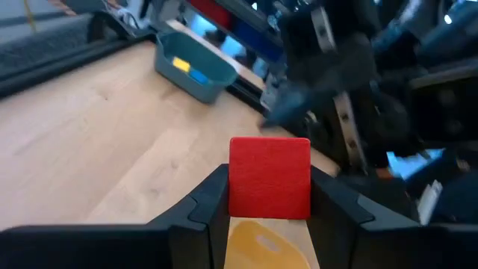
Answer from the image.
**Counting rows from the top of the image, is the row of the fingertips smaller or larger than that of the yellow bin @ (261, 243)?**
smaller

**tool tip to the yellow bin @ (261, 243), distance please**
19.7 cm

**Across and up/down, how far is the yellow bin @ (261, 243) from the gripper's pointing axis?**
1.3 cm right, 15.4 cm down

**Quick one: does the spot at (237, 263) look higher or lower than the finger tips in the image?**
lower

